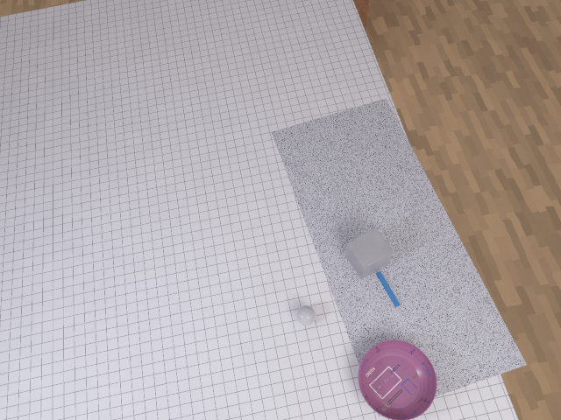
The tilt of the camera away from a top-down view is 27 deg.
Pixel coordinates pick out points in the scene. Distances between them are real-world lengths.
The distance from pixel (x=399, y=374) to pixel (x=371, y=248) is 248 mm.
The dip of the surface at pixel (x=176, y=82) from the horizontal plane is 0 deg.
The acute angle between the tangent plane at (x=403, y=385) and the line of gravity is 90 deg.
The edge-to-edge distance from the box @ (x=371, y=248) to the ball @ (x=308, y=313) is 123 mm.
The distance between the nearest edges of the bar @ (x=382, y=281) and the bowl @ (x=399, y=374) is 80 mm.
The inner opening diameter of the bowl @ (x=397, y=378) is 141 mm.
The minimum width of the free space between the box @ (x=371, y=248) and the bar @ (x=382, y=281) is 6 mm.
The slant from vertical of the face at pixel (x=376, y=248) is 90 deg.
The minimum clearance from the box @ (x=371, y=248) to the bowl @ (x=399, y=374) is 141 mm.
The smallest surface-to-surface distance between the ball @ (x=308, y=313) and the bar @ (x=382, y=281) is 155 mm.
